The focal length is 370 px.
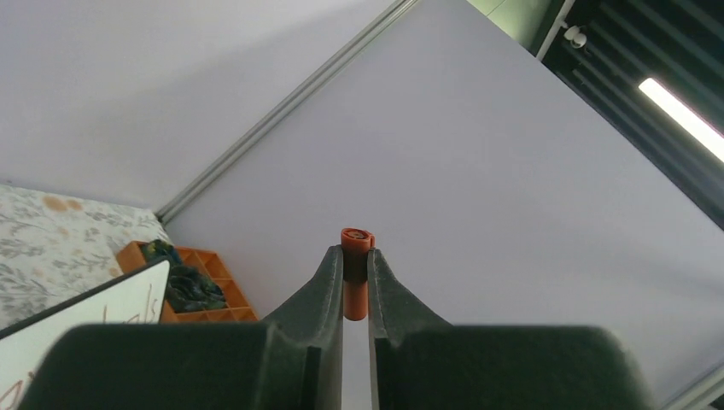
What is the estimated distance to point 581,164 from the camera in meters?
0.789

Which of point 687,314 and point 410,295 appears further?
point 687,314

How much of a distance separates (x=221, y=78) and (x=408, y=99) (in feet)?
1.398

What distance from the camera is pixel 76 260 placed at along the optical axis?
0.614m

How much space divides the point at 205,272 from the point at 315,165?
1.192 feet

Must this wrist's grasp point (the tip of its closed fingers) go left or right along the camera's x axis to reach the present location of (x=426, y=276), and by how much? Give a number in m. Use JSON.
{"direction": "right", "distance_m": 0.143}

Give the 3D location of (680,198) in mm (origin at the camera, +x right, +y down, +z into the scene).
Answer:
(648, -21, 741)

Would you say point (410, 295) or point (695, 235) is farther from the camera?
point (695, 235)

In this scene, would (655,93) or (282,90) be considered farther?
(655,93)

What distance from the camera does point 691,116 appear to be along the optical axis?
80.46 inches

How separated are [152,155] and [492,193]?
2.457 feet

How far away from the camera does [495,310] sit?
2.582ft

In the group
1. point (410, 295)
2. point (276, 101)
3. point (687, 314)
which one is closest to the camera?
point (410, 295)

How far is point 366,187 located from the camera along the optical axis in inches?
34.92

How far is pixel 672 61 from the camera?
76.45 inches

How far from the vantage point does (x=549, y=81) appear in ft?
2.713

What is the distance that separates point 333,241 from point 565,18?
2289 mm

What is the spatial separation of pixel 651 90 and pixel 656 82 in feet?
0.180

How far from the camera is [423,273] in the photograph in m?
0.831

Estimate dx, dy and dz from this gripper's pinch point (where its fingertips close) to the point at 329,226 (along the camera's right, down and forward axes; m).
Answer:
(-0.080, 0.025, 0.743)

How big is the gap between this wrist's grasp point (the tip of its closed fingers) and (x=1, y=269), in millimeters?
609

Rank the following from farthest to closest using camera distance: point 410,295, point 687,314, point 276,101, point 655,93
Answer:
point 655,93 → point 276,101 → point 687,314 → point 410,295

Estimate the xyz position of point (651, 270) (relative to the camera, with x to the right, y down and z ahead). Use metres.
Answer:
(0.584, 0.125, 0.735)

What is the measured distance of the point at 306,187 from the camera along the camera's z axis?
3.011 feet

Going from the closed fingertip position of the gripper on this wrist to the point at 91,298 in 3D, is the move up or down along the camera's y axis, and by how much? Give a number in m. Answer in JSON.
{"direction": "down", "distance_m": 0.065}

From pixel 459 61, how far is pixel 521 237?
441 mm

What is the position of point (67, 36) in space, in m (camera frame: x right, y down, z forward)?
(-0.409, -0.238, 0.501)
